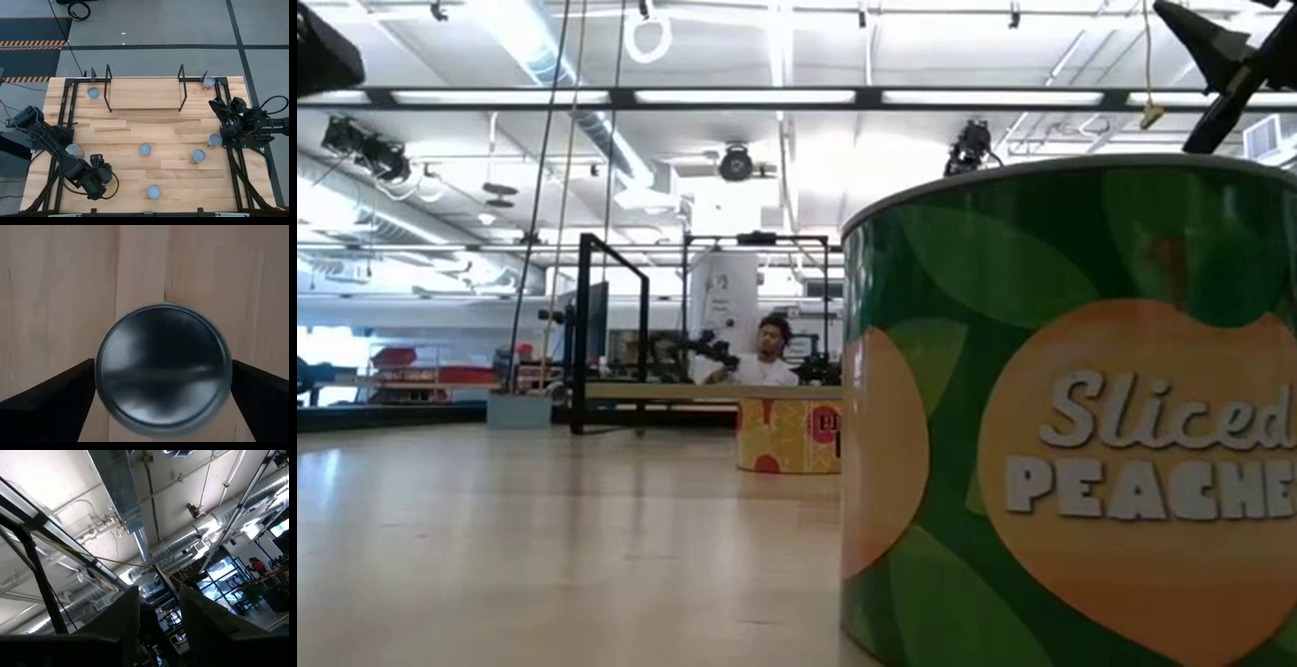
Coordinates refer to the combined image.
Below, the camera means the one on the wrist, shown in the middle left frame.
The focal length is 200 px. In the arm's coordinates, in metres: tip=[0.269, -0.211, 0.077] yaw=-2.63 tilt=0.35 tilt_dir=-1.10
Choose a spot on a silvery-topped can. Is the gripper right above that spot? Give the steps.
Silvery-topped can: pixel (163, 371)
Going straight down, the gripper lands at: (165, 369)
Error right in the image ≈ -0.003 m
Error up in the image ≈ 0.002 m
Image right, in the arm's axes = (cos(yaw), sin(yaw)) = (cos(-2.63), sin(-2.63)) = (-0.872, -0.490)
Image up, in the arm's axes = (-sin(yaw), cos(yaw)) = (0.490, -0.872)
Move = error right * image right + error up * image up = -0.003 * (-0.872, -0.490) + 0.002 * (0.490, -0.872) = (0.004, 0.000) m
New position = tip + move = (0.269, -0.211) + (0.004, 0.000) = (0.273, -0.211) m
Length of the move = sqrt(0.004^2 + 0.000^2) = 0.004 m
Lined up (within 0.02 m)? 0.004 < 0.02, so yes
